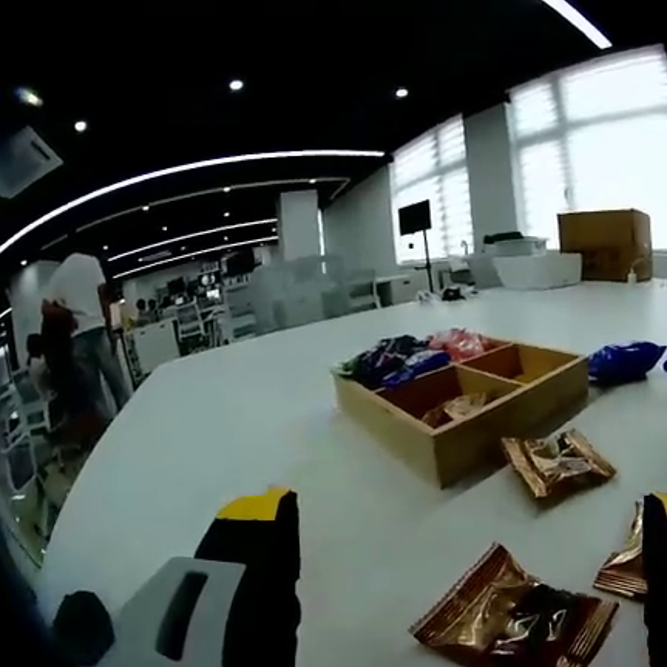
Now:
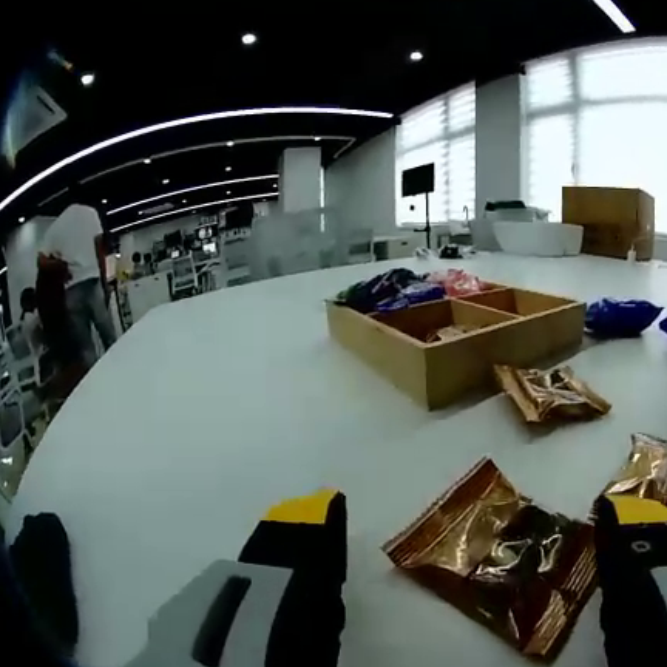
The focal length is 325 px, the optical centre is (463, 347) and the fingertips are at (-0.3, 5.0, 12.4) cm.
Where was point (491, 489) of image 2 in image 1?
[503, 573]
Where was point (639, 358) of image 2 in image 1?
[645, 405]
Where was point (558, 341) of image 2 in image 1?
[563, 398]
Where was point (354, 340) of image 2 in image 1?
[363, 415]
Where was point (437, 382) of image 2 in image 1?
[447, 461]
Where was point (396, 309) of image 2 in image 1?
[401, 382]
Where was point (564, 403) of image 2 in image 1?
[570, 475]
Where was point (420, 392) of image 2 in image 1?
[431, 474]
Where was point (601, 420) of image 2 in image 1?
[607, 485]
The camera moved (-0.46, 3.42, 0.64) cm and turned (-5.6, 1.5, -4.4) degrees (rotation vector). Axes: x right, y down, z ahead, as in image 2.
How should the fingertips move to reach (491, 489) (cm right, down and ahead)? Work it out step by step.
Same point in image 1: (503, 573)
Lens distortion: too large to triangulate
Depth ~ 13.1 cm
Right of the camera ~ 1.2 cm
Down from the camera ~ 6.1 cm
From the fingertips = (right, down, depth) - fingertips = (1.2, 6.1, 13.1) - (-0.3, 5.0, 12.4) = (1.5, 1.1, 0.7) cm
Is that point where the fingertips would close? maybe
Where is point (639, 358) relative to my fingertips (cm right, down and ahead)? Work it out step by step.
Same point in image 1: (645, 405)
Lens distortion: too large to triangulate
Depth ~ 30.3 cm
Right of the camera ~ 18.4 cm
Down from the camera ~ 1.2 cm
From the fingertips = (right, down, depth) - fingertips = (18.4, 1.2, 30.3) - (-0.3, 5.0, 12.4) = (18.7, -3.8, 17.9) cm
Is that point where the fingertips would close? no
